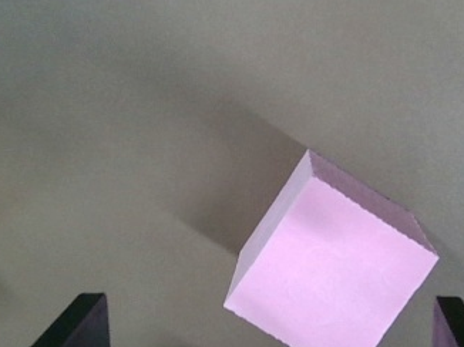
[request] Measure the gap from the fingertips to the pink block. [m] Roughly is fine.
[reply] 0.05 m
